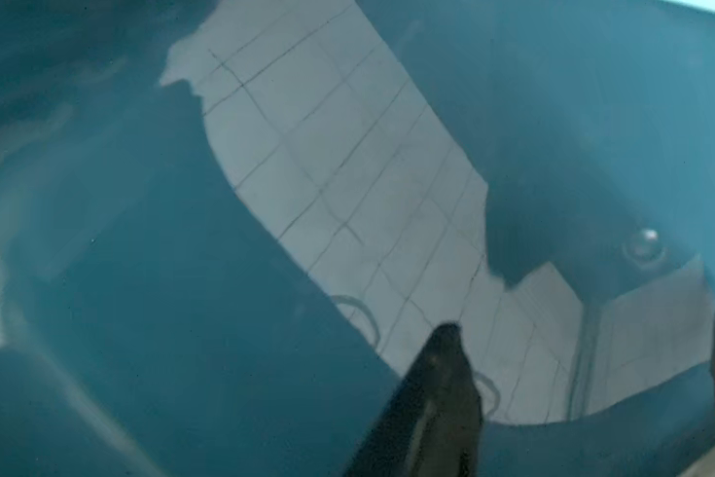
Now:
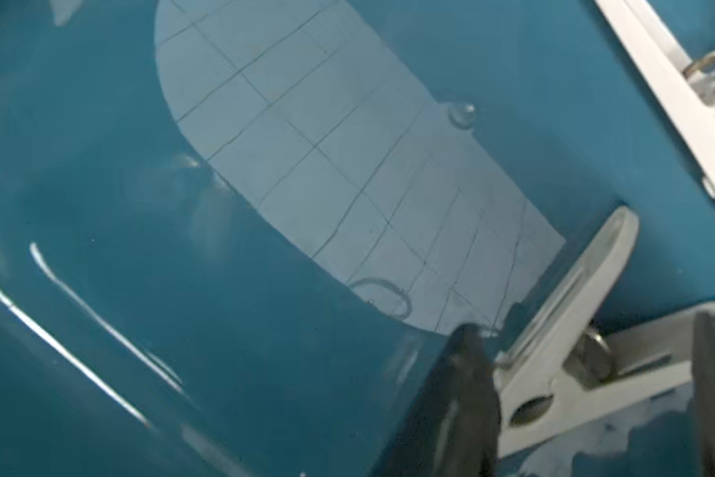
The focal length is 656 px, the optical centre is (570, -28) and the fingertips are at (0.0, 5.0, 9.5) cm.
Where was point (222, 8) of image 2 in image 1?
[378, 99]
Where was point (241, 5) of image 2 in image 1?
[403, 98]
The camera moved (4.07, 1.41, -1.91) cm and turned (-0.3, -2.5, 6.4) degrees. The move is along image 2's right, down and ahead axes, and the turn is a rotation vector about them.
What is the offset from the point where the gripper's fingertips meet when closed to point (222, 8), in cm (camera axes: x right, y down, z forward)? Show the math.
Match in image 1: (378, 99)
Lens distortion: small
With the camera's turn undone = (378, 99) rotated by (0.3, 2.5, -6.4) degrees = (424, 113)
Parallax in x = 424 - 222 = 202 px
Pixels from centre = 424 - 570 = -146 px
Depth = (focal length * move right - pixels from centre * move ahead) / parallax = (656 * 4.07 - (-146) * (-1.91)) / 202 = (2669.92 - 278.86) / 202 = 2391.06 / 202 = 11.8 cm
Right of the camera = (x - centre x) * depth / focal length = (222 - 570) * 11.8 / 656 = -6.3 cm
Down from the camera = (y - centre y) * depth / focal length = (8 - (-28)) * 11.8 / 656 = 0.6 cm
From the fingertips = (right, down, depth) - fingertips = (-6.3, 0.6, 11.8) - (0.0, 5.0, 9.5) = (-6.3, -4.4, 2.3) cm
Between the fingers? no
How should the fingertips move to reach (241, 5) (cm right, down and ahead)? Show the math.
Match in image 1: (403, 98)
Lens distortion: small
With the camera's turn undone = (403, 98) rotated by (0.3, 2.5, -6.4) degrees = (448, 109)
Parallax in x = 448 - 241 = 207 px
Pixels from centre = 448 - 570 = -122 px
Depth = (focal length * move right - pixels from centre * move ahead) / parallax = (656 * 4.07 - (-122) * (-1.91)) / 207 = (2669.92 - 233.02) / 207 = 2436.9 / 207 = 11.8 cm
Right of the camera = (x - centre x) * depth / focal length = (241 - 570) * 11.8 / 656 = -5.9 cm
Down from the camera = (y - centre y) * depth / focal length = (5 - (-28)) * 11.8 / 656 = 0.6 cm
From the fingertips = (right, down, depth) - fingertips = (-5.9, 0.6, 11.8) - (0.0, 5.0, 9.5) = (-5.9, -4.4, 2.3) cm
Between the fingers? no
